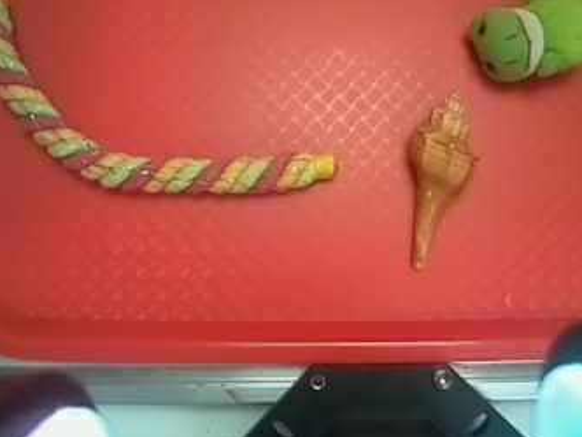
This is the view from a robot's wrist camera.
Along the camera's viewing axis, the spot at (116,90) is 0.300 m out.
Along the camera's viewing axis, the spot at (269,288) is 0.291 m out.
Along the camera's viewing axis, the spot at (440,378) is 0.268 m out.
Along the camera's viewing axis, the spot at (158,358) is 0.281 m out.
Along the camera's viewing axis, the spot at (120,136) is 0.299 m out.
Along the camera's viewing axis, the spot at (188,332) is 0.286 m out.
